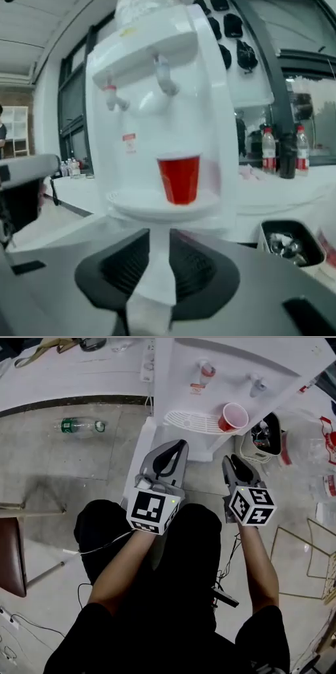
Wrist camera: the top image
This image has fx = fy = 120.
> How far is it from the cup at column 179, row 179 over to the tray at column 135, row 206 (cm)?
9 centimetres
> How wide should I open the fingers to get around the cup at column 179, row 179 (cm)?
5 centimetres
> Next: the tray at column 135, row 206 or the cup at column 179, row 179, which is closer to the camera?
the cup
